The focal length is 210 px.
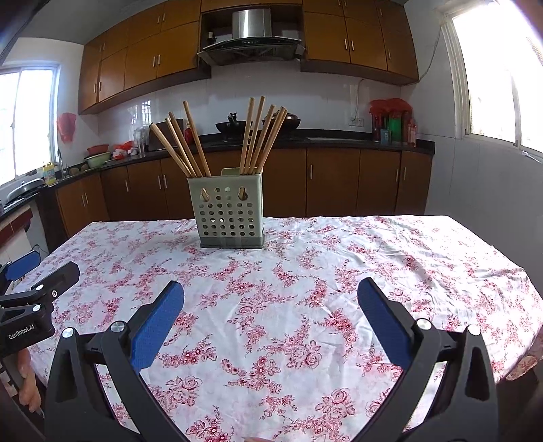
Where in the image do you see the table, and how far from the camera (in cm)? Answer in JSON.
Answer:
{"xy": [441, 255], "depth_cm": 33.0}

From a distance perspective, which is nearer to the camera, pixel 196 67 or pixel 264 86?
pixel 196 67

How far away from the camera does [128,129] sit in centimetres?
187.1

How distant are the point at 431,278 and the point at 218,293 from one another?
34.7 centimetres

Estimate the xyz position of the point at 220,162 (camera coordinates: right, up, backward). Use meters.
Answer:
(-0.371, 0.430, -1.480)

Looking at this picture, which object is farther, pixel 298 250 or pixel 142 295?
pixel 298 250

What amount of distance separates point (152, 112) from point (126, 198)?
1008 mm

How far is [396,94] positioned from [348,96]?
610 millimetres

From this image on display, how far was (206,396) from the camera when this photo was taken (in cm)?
14.3

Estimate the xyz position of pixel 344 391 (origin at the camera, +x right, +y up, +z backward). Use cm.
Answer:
(7.2, -16.5, -14.5)

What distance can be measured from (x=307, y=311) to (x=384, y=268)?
16.8 cm

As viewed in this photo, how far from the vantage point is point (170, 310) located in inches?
3.59

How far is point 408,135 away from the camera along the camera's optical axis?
1.453 meters

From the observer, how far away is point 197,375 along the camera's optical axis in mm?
164

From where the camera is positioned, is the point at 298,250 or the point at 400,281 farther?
the point at 298,250

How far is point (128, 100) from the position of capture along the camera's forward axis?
173.5 centimetres

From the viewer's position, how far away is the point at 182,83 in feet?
5.531

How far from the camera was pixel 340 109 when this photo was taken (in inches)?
71.04
